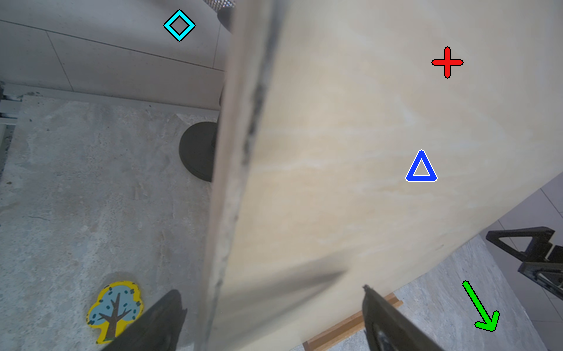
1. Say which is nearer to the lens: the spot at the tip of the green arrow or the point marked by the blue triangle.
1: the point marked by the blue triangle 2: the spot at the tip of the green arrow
1
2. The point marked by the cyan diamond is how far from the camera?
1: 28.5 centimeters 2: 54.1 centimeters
1
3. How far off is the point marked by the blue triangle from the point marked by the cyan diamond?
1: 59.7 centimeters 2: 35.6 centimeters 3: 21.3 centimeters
2
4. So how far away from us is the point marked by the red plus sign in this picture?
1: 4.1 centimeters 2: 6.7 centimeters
1
